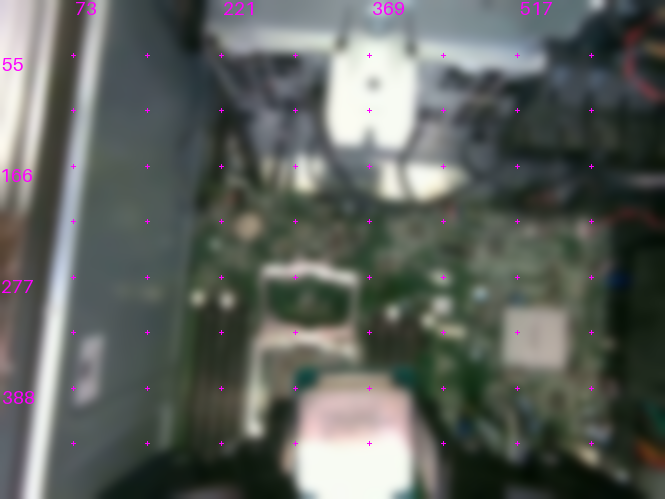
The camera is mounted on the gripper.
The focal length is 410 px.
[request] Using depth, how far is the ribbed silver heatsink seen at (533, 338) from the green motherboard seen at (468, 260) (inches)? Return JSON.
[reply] {"estimate_in": 2.7}
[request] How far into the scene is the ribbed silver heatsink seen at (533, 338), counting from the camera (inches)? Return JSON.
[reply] {"estimate_in": 11.2}
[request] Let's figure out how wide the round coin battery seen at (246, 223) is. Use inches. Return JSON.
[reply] {"estimate_in": 0.8}
